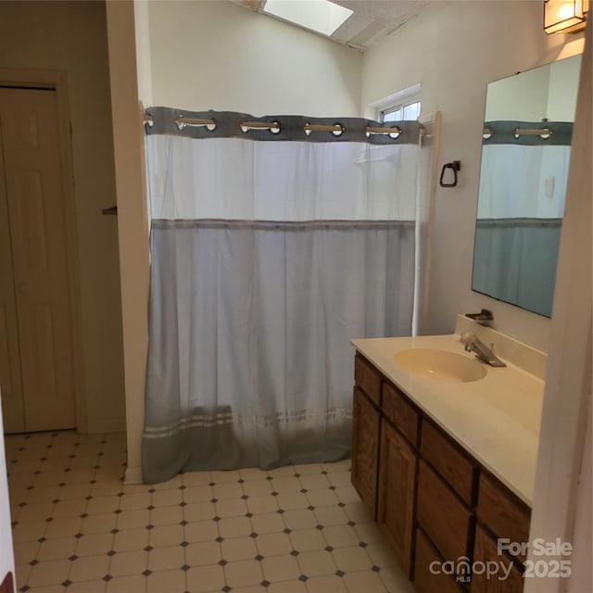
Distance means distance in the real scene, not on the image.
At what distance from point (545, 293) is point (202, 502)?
1.86 meters

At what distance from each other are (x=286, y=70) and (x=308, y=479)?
8.48ft

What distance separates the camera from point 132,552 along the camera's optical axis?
2209mm

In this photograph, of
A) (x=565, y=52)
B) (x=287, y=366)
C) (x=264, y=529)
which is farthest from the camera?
(x=287, y=366)

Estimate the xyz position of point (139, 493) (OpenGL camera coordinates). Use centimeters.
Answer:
(-81, -102, -265)

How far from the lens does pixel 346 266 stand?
2826 mm

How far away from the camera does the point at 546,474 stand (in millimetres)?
678

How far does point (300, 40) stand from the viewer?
3.41m

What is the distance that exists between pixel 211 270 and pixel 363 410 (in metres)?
1.06

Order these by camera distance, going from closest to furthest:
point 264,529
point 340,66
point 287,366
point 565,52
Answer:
point 565,52
point 264,529
point 287,366
point 340,66

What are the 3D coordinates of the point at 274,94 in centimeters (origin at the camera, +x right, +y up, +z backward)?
(-15, 136, -344)

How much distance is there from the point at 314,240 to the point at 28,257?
1763mm

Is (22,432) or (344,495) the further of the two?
(22,432)

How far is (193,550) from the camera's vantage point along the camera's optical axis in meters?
2.22

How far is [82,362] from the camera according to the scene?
326 cm

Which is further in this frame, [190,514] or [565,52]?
[190,514]

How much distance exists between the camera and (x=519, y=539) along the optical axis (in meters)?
1.24

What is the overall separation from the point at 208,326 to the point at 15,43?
6.40ft

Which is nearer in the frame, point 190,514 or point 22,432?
point 190,514

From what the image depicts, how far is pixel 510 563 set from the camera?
50.3 inches

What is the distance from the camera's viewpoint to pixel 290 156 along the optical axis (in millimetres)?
2656

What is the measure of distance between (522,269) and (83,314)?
2521 millimetres

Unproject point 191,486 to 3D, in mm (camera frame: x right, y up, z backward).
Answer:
(-554, -1003, -2703)
